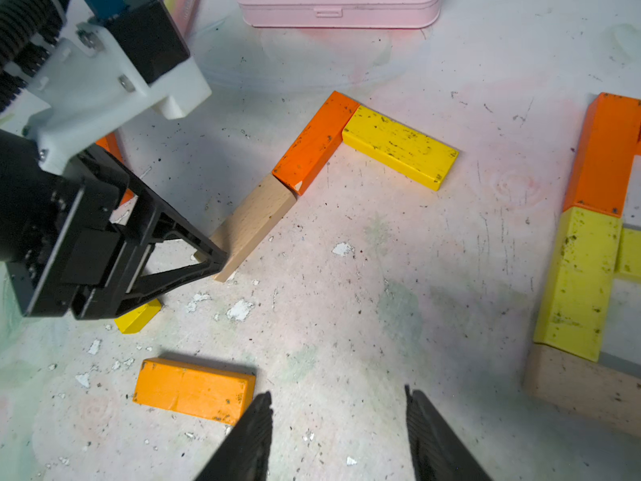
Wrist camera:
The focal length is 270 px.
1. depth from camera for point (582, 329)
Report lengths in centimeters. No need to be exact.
approx. 16 cm
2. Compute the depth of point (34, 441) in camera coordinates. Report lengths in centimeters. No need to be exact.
approx. 22 cm
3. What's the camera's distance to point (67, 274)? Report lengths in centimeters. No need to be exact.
approx. 12 cm
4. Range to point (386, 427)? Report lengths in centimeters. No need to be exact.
approx. 17 cm
